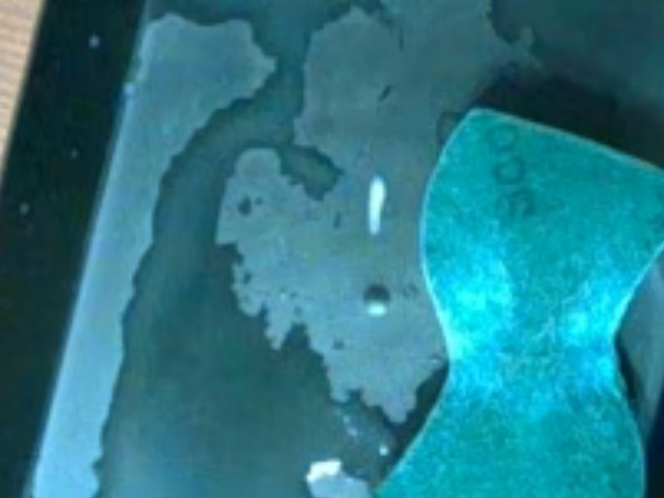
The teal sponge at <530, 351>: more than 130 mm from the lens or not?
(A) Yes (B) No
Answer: (A)
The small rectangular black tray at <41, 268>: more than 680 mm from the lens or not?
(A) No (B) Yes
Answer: (A)
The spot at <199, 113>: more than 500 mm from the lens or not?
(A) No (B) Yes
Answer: (A)
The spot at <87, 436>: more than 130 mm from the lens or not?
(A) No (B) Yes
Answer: (B)
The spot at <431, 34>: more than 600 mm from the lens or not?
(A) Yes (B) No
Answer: (B)
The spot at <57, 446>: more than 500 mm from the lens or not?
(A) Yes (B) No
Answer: (B)
